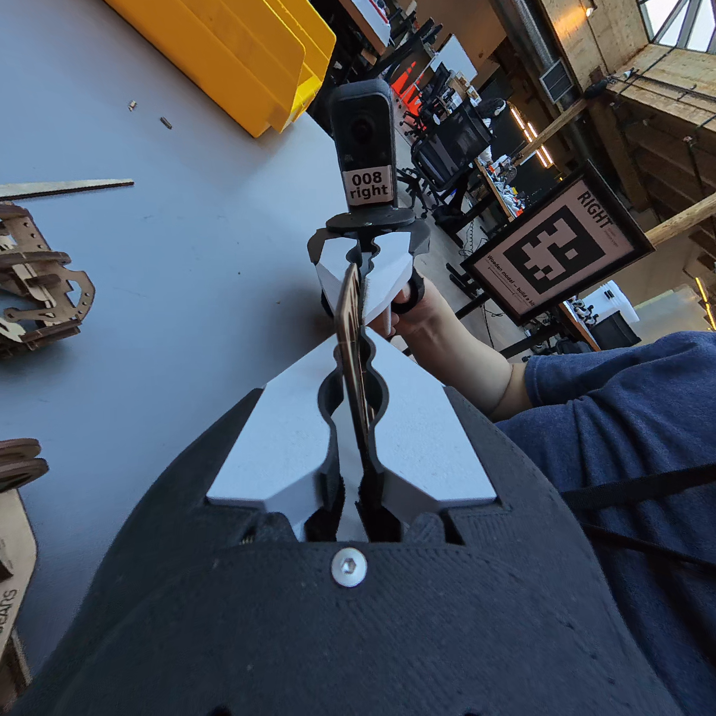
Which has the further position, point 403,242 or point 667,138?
point 667,138

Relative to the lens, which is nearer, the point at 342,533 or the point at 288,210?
the point at 342,533

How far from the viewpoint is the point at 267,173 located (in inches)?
12.91

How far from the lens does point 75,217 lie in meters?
0.171

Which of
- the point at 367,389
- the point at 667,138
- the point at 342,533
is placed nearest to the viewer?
the point at 367,389

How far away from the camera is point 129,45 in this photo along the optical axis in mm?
271

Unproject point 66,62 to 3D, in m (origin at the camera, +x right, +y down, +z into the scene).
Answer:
(-0.209, -0.212, 0.215)

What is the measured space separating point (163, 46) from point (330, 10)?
1368mm

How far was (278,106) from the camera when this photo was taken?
31.4cm

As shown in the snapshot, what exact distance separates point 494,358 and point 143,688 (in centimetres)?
38.5

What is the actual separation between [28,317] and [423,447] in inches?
6.34

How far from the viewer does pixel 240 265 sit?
24.1 cm

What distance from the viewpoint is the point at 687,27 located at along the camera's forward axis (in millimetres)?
4506

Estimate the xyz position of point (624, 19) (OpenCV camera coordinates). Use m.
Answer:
(4.269, -5.428, 4.813)

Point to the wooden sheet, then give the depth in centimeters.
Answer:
[354,371], 10.8 centimeters

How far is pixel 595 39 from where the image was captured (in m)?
4.975

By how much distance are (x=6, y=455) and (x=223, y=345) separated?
118 millimetres

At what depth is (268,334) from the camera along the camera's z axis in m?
0.228
